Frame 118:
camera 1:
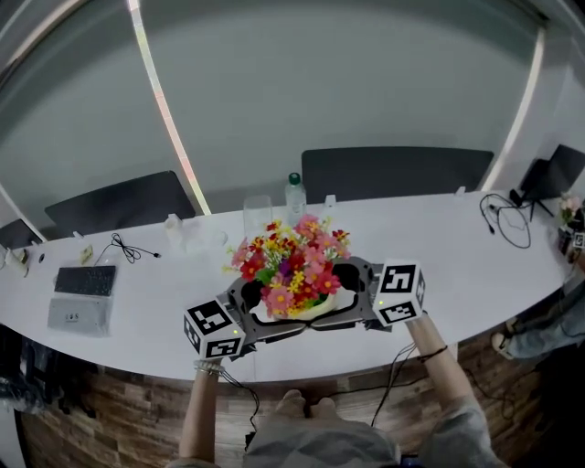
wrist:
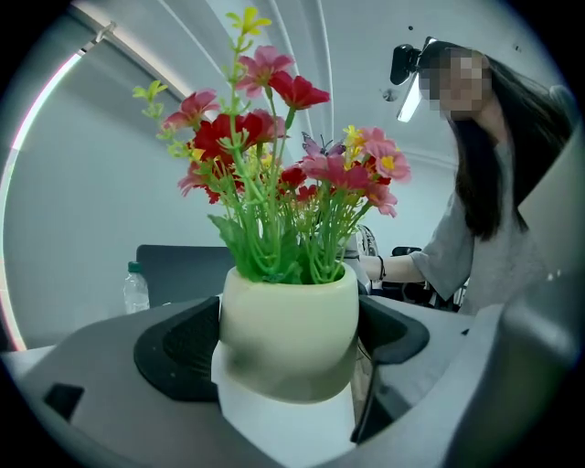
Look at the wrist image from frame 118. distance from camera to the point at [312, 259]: 7.4 cm
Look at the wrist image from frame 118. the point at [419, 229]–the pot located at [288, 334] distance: 270.6 cm
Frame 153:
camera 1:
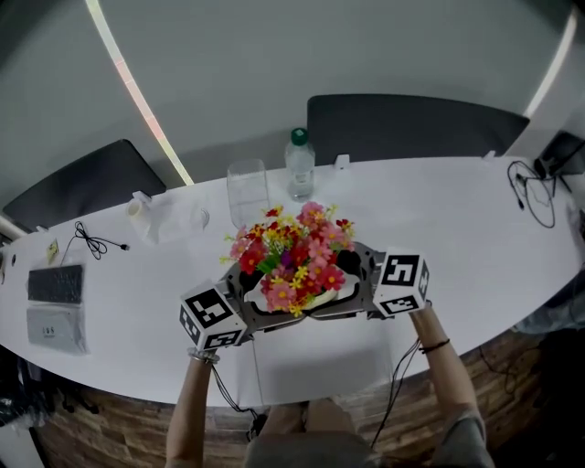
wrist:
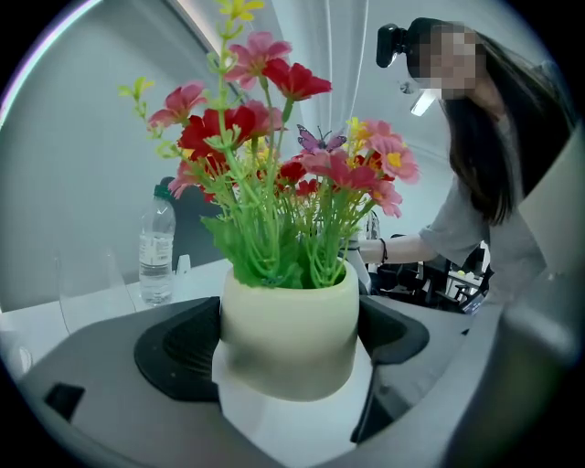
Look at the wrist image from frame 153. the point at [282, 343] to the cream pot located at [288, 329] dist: 0.9 cm
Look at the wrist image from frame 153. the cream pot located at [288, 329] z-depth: 5.5 cm
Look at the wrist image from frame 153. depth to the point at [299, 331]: 5.5 cm
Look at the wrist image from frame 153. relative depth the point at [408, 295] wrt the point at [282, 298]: 160.9 cm
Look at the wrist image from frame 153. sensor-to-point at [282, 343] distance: 5.5 cm
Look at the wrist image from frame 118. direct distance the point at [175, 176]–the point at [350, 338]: 86.9 cm
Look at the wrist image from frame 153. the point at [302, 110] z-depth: 101.9 cm
